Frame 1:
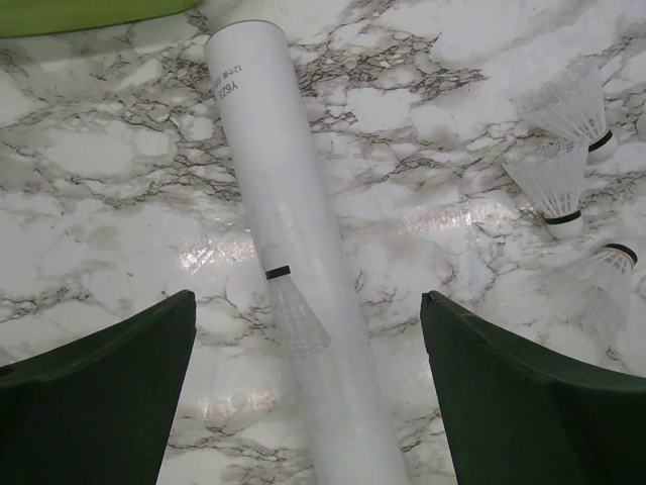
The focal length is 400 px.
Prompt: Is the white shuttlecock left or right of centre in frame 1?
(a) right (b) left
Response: a

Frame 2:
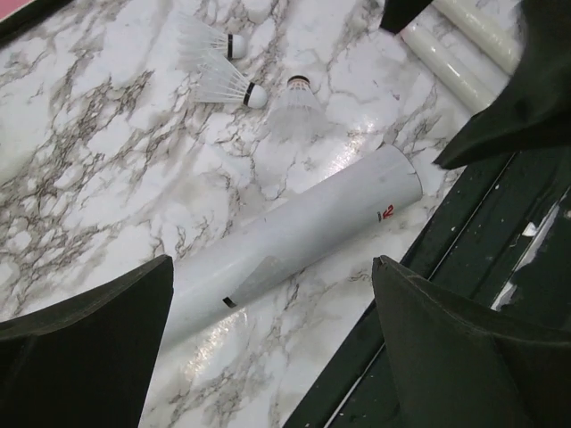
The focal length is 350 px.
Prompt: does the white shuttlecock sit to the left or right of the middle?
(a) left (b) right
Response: a

